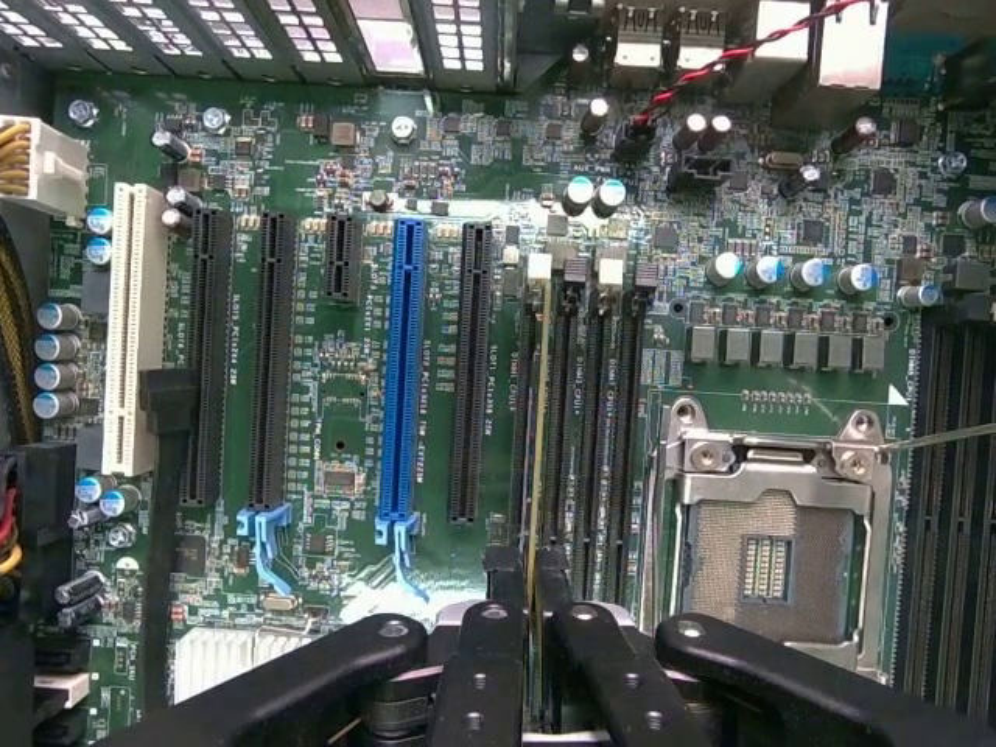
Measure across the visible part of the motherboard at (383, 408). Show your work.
Actual size ≈ 26.8 cm
Edge pixels: (53, 405), (911, 414)
Apparent size = √((911 − 53)² + (414 − 405)²) = 858 px
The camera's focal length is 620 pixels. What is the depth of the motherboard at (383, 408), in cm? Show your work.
Distance = focal length × actual size ÷ apparent size = 620 × 26.8 ÷ 858 = 19.4 cm
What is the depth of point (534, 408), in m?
0.189
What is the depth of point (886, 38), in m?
0.176
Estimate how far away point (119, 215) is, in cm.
17.8
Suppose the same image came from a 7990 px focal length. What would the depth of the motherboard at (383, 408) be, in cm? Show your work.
Distance = focal length × actual size ÷ apparent size = 7990 × 26.8 ÷ 858 = 249.6 cm
